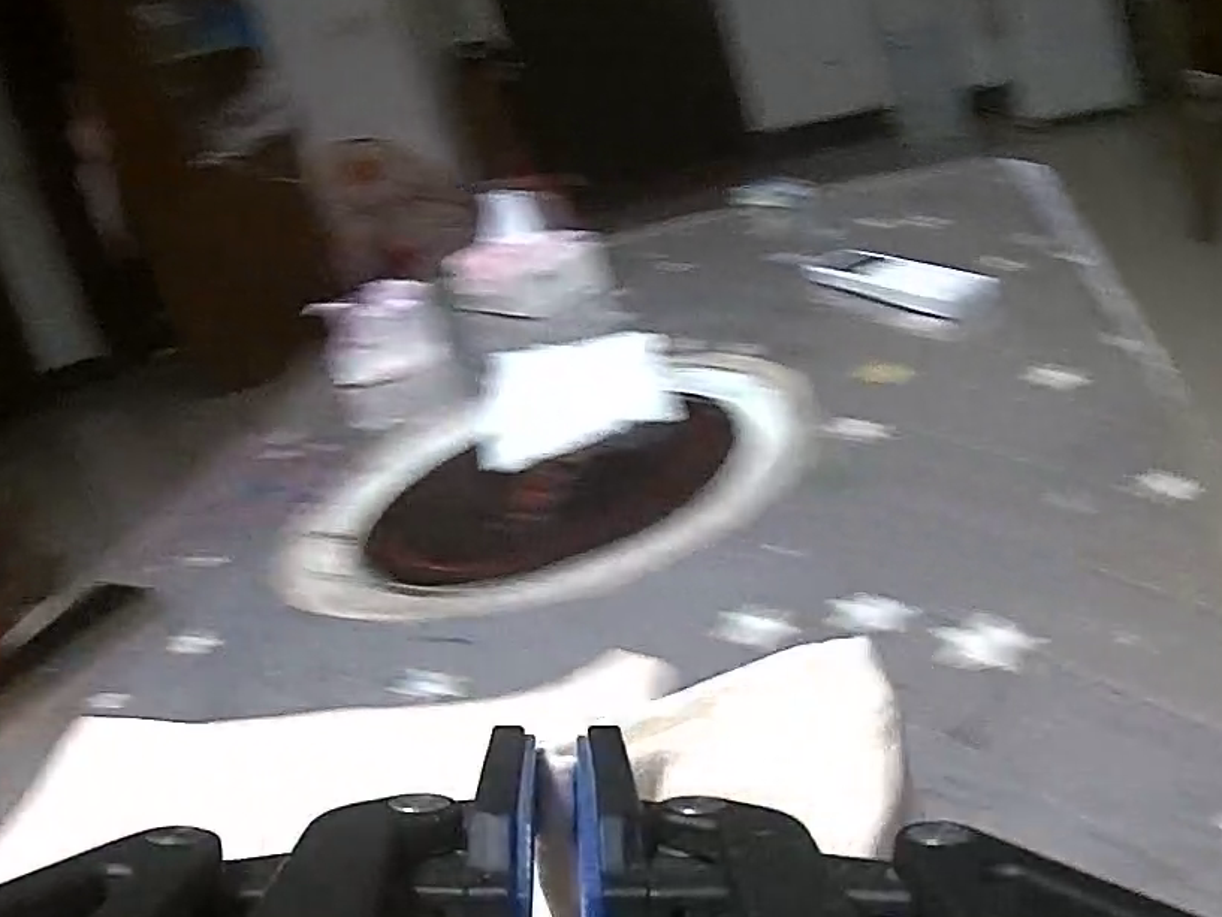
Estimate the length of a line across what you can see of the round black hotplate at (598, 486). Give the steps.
Real size ~ 21.1 cm
Edge pixels: (363, 544), (728, 455)
Size in the image = sqrt((728 - 363)**2 + (544 - 455)**2) = 376 px
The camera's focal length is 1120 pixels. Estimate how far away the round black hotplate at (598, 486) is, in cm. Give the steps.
Distance = focal length * real size / size in the image = 1120 * 21.1 / 376 = 62.9 cm
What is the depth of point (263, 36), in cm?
418.8
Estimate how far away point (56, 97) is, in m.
4.400
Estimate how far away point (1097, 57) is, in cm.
386.5
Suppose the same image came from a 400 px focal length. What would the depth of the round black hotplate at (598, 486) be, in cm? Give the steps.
Distance = focal length * real size / size in the image = 400 * 21.1 / 376 = 22.4 cm
